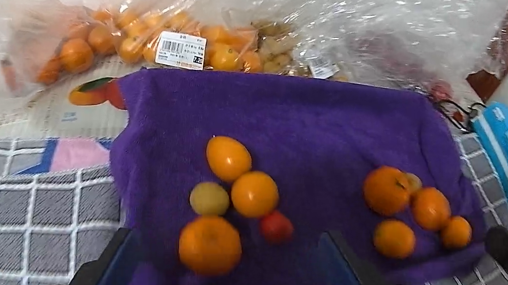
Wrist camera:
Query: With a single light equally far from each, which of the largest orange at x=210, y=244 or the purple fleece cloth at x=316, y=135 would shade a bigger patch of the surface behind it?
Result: The purple fleece cloth.
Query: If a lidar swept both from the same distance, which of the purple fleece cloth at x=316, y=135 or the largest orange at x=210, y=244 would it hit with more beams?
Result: The purple fleece cloth.
